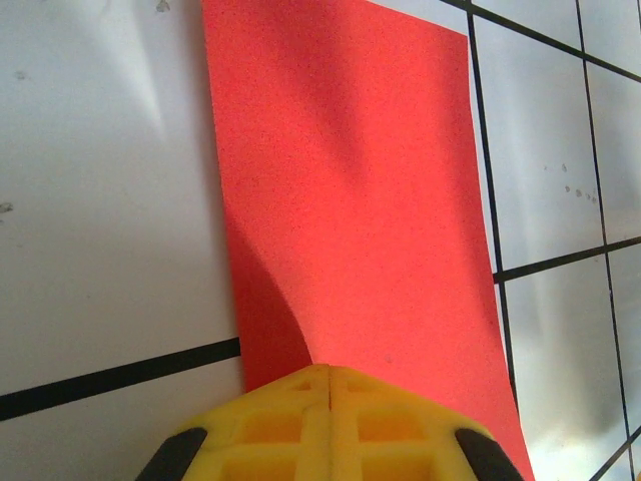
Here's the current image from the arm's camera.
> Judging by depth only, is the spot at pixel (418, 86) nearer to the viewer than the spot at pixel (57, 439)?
No
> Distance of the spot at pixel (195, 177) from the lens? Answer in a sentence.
The range from the camera to the spot at pixel (195, 177) is 8.2 cm.
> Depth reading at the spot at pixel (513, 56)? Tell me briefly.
The spot at pixel (513, 56) sits 16.1 cm from the camera.
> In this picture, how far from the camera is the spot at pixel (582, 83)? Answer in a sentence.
Measured from the camera, the spot at pixel (582, 83) is 19.9 cm away.
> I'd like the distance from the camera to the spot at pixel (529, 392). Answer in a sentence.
From the lens, the spot at pixel (529, 392) is about 15.1 cm away.
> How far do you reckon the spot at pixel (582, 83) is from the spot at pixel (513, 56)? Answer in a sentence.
The spot at pixel (513, 56) lies at a distance from the spot at pixel (582, 83) of about 6.6 cm.
